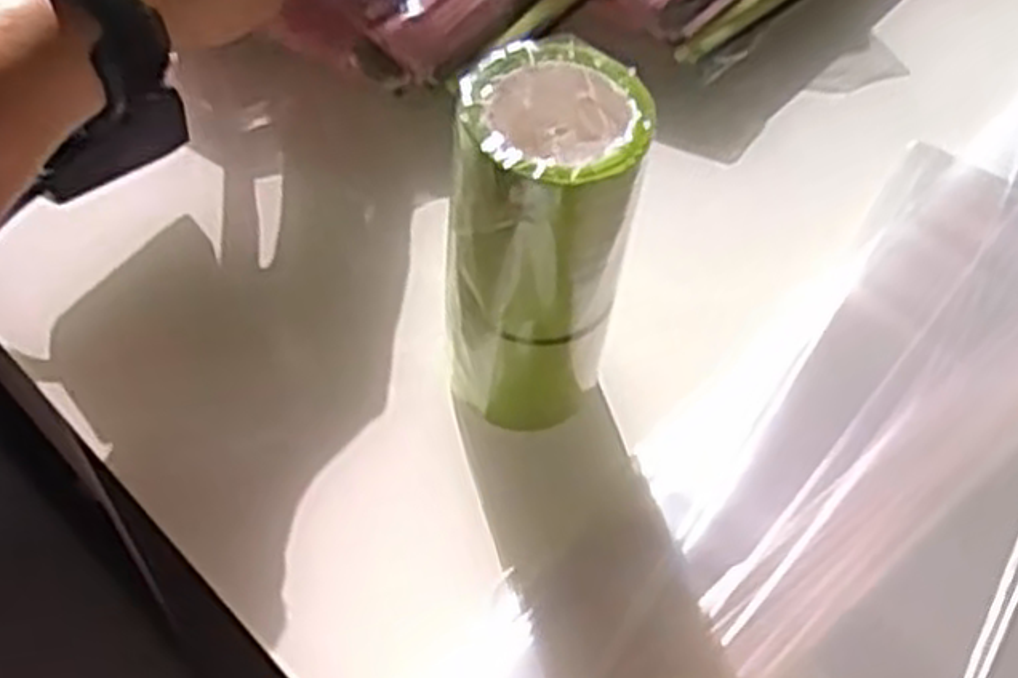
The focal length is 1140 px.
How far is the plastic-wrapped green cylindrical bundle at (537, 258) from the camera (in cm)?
41.8
